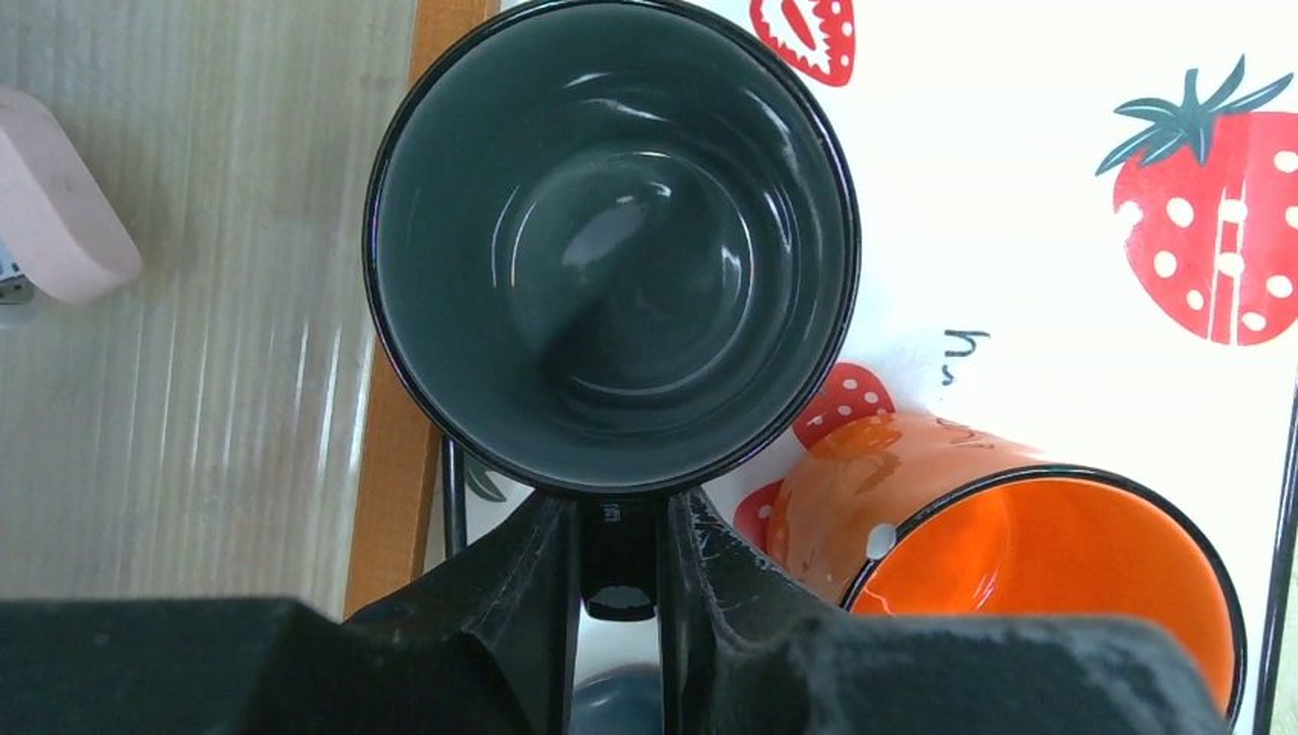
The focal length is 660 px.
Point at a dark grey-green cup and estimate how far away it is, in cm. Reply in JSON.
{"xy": [614, 228], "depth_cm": 14.9}
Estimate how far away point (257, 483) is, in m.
0.21
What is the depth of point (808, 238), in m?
0.13
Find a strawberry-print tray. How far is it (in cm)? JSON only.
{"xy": [1070, 133], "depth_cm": 20.1}
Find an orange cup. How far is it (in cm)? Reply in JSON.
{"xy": [1061, 544], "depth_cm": 18.2}
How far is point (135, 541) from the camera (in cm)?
21.5
